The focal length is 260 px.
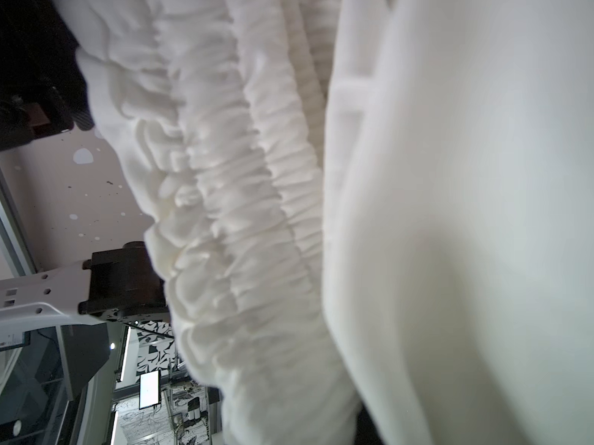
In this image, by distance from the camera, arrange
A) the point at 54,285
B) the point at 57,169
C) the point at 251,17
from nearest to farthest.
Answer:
the point at 251,17
the point at 54,285
the point at 57,169

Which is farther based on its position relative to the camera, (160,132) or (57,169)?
(57,169)

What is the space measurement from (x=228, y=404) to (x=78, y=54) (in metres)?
0.09

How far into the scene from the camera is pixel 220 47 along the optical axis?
6.6 centimetres

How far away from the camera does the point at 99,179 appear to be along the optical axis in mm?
592

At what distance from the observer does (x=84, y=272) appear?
0.29m

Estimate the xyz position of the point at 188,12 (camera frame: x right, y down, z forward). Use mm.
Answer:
(-27, -50, 67)

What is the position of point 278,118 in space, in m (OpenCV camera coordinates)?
(-0.004, -0.025, 0.066)

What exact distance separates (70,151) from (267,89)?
0.67m

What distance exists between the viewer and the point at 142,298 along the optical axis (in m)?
0.30

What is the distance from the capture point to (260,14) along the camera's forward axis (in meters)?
0.06

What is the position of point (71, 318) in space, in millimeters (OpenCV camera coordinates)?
(-225, 90, 280)

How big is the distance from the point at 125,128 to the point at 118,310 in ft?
0.98

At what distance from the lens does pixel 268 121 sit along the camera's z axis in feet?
0.22

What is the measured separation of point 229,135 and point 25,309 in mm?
335

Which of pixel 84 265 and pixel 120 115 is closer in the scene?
pixel 120 115

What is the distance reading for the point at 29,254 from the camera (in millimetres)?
628

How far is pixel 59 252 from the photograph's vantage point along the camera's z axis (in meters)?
0.66

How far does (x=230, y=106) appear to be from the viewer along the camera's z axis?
0.07 m

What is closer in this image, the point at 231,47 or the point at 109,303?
the point at 231,47

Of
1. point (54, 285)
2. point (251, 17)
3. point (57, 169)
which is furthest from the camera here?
point (57, 169)
